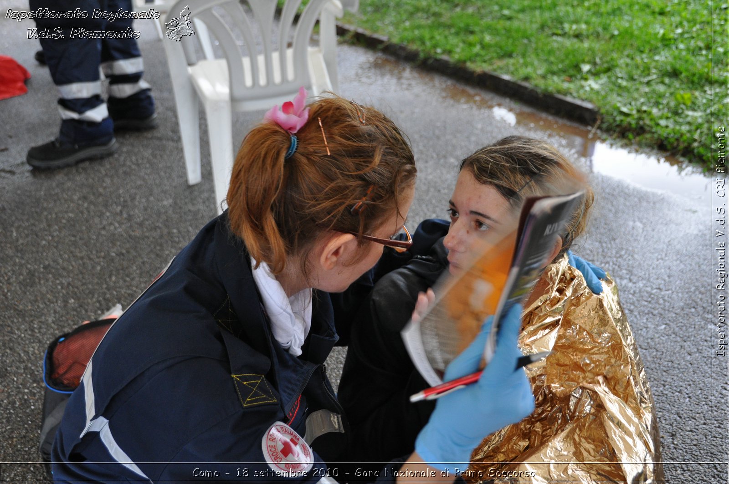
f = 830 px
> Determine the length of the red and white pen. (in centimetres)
14.0 cm
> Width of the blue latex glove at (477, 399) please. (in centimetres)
8.2 cm
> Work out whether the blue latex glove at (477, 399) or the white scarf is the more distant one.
the white scarf
